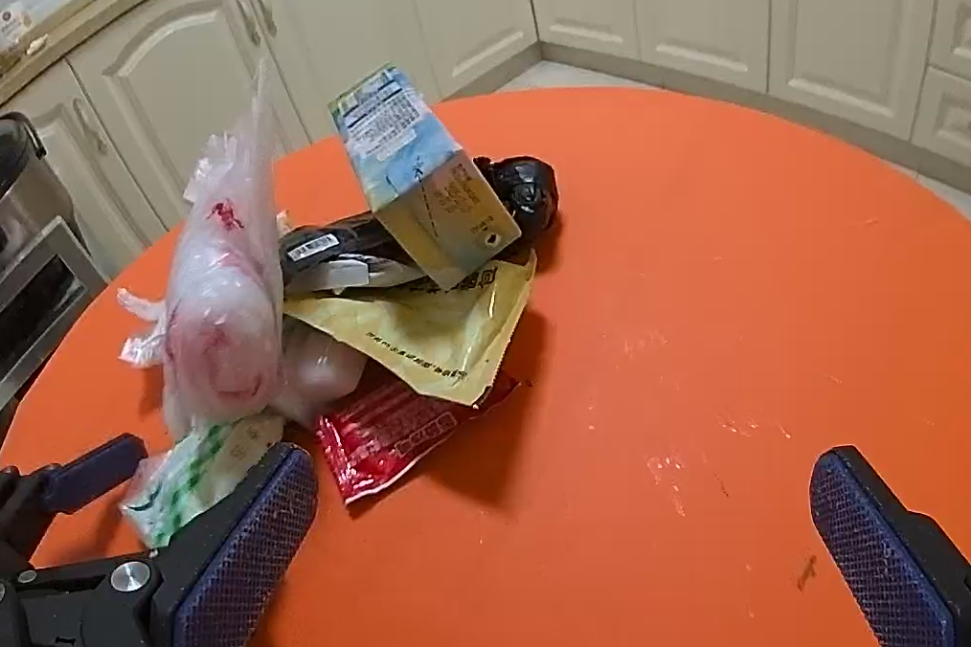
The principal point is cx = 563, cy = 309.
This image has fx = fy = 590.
Where in 3D space is the red wrapper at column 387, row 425, relative to the camera? Use the camera axes x right, y down, z forward and give the answer in mm.
(-64, 52, 211)
